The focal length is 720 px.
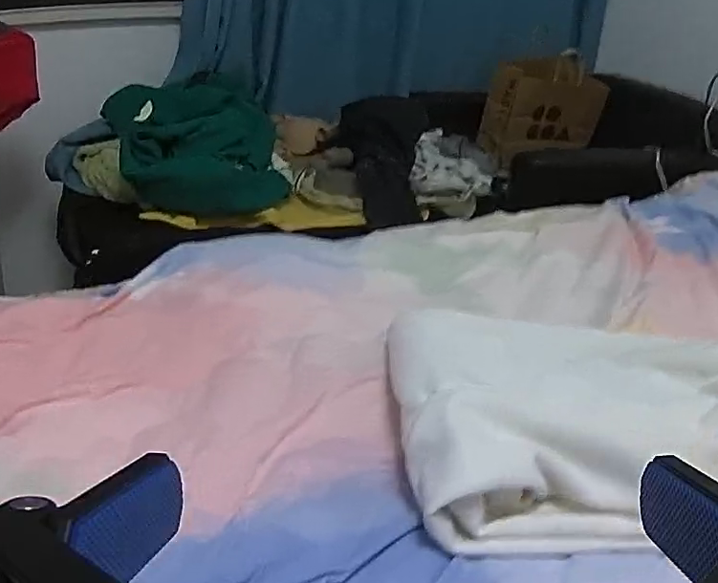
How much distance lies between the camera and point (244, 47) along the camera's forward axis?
189.2 cm

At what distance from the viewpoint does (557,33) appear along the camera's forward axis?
2.20 metres

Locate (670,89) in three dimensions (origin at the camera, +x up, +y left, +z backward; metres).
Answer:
(0.625, -0.950, -2.004)

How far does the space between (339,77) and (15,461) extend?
166.1 centimetres

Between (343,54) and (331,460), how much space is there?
5.336ft

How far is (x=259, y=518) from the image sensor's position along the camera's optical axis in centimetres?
52.6

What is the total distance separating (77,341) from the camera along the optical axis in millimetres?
726

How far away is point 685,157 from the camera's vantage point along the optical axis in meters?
1.67

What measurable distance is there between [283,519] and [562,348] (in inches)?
13.80

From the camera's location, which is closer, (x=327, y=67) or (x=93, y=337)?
(x=93, y=337)

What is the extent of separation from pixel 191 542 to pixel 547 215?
0.79m

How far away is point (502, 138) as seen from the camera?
2030 millimetres

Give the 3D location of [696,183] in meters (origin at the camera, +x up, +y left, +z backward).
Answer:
(0.205, -0.632, -1.239)

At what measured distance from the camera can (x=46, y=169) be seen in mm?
1736

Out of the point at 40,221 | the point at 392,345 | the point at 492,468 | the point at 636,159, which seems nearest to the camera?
the point at 492,468

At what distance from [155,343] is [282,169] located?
41.03 inches

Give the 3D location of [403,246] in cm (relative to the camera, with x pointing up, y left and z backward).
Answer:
(6.0, -5.9, -94.6)

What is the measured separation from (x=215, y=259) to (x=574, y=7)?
1.83 m

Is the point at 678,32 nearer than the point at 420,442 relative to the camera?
No

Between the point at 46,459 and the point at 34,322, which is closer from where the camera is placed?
the point at 46,459

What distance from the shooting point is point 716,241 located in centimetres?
107.0

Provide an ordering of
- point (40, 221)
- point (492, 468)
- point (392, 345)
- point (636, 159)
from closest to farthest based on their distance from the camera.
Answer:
1. point (492, 468)
2. point (392, 345)
3. point (636, 159)
4. point (40, 221)

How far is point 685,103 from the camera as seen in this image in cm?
183.9
